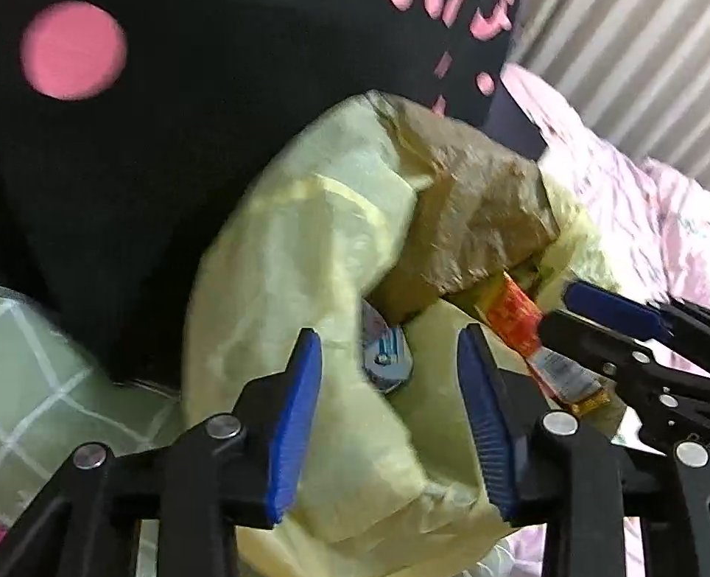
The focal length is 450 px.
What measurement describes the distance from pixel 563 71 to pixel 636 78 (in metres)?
0.33

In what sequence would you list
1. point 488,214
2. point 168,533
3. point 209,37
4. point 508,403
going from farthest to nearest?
point 488,214 → point 209,37 → point 508,403 → point 168,533

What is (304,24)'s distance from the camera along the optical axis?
196 mm

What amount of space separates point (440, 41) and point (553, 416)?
1.276ft

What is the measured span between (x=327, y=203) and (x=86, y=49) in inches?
4.29

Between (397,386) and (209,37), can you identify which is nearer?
(209,37)

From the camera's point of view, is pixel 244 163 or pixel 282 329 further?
pixel 244 163

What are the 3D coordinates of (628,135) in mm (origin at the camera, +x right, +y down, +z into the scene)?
(1217, -654, 1669)

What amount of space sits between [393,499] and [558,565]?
9.8 centimetres

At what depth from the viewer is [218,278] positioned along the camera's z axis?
0.17 m

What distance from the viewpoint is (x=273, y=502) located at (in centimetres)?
7.0

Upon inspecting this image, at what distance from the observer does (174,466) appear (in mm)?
71

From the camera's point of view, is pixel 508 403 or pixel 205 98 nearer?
pixel 508 403

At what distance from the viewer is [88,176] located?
0.518 ft

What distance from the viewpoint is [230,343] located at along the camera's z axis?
0.15 metres

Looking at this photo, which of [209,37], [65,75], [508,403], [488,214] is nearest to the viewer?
[508,403]

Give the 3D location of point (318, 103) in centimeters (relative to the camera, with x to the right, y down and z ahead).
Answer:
(-2.2, -10.4, 24.2)

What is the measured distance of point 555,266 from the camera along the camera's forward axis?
0.815 feet

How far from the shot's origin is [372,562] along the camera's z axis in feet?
0.51

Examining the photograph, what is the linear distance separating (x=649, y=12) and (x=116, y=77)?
6.424ft

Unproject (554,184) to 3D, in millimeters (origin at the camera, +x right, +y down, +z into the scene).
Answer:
(127, -64, 263)

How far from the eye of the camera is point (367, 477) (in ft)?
0.48

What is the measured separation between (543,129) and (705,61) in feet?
3.50
